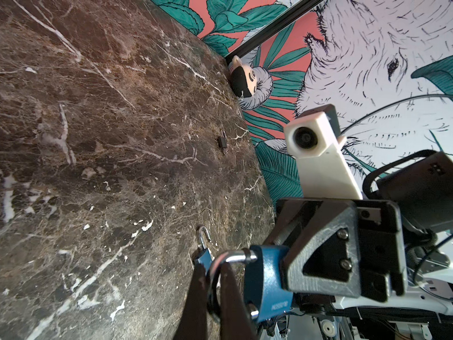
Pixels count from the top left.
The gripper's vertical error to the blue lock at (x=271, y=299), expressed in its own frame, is 2.8 centimeters down.
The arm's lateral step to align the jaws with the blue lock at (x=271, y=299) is 3.2 centimeters to the right.
